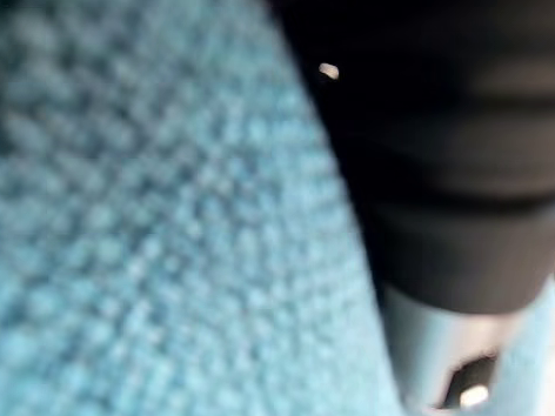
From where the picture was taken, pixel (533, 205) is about 62 millimetres away.
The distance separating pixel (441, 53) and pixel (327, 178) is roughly 26 millimetres.
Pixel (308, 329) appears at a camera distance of 64 millimetres.
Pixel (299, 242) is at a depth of 63 millimetres.
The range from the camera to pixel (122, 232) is 66 millimetres.
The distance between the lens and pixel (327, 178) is 67 millimetres.
